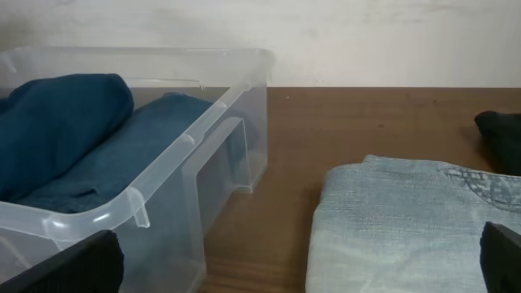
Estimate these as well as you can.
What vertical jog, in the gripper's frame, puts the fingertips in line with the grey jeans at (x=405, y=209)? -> down 10.6 centimetres
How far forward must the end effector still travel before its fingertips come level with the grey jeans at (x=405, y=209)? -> about 14.9 centimetres
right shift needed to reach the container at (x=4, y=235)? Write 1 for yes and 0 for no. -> 0
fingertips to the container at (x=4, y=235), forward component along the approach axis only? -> about 8.0 centimetres
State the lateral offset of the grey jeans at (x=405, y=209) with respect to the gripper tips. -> right 9.2 centimetres
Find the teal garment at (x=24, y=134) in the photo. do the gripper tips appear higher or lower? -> lower
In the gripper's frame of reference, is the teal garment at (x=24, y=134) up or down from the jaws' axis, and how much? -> down 8.4 centimetres
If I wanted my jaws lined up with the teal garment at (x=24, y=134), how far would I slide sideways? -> left 26.3 centimetres
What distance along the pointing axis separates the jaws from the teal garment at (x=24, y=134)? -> about 23.3 centimetres
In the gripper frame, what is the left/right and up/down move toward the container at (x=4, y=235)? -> left 16.3 centimetres, down 7.1 centimetres
